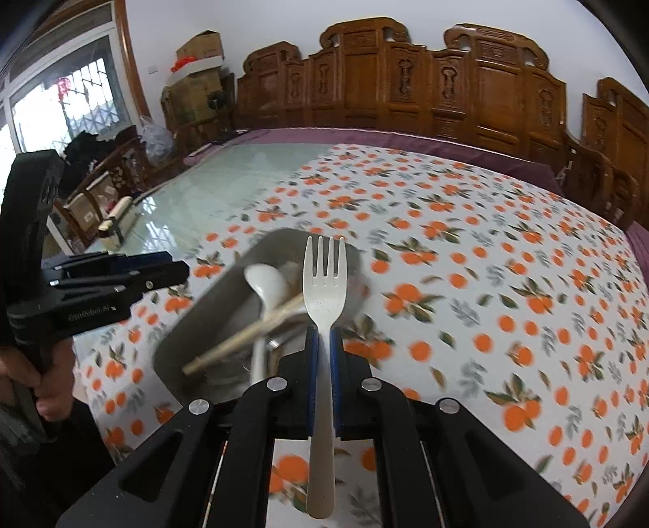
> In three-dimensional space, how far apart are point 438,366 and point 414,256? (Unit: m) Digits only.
0.146
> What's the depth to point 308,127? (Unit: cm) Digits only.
132.5
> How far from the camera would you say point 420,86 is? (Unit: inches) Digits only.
34.7
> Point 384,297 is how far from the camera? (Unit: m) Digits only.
0.262
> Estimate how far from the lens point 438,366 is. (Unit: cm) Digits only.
19.8
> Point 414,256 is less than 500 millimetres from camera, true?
Yes.
